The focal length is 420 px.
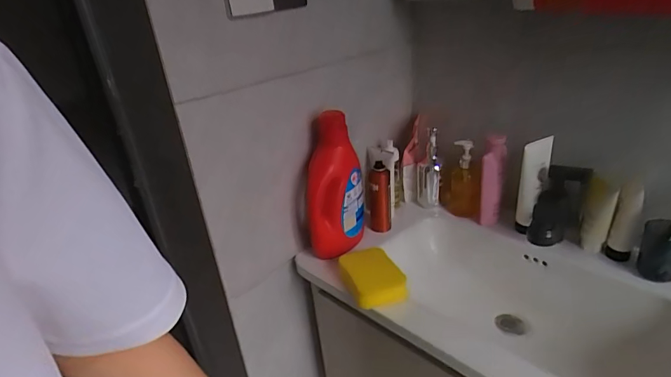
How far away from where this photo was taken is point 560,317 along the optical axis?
2.657 feet

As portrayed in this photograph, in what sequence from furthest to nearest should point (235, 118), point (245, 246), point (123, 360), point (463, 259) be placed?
1. point (463, 259)
2. point (245, 246)
3. point (235, 118)
4. point (123, 360)

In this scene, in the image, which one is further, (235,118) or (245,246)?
(245,246)

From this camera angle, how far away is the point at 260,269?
83.5cm

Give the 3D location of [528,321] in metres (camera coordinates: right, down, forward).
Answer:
(0.387, 0.266, 0.833)

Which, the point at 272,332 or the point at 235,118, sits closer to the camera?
the point at 235,118

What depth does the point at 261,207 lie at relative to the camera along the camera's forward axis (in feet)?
2.574

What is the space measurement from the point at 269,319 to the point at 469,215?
528mm

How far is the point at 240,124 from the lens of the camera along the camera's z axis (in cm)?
69.6

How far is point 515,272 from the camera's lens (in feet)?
2.844

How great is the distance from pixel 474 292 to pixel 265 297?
444 millimetres

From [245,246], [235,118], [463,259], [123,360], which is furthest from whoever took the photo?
[463,259]

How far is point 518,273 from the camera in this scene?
0.862 m

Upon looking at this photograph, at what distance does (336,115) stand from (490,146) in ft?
1.115

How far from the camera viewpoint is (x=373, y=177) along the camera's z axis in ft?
2.866

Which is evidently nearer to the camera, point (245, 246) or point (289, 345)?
point (245, 246)

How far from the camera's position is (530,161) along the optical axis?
0.832 meters

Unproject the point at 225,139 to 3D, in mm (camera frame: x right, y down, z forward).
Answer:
(-187, -84, 712)

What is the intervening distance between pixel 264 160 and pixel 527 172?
0.532 metres

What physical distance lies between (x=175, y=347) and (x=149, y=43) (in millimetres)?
434

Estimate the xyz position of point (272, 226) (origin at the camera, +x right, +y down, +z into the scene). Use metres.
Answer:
(-0.123, 0.074, 0.818)

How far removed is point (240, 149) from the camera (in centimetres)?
73.0
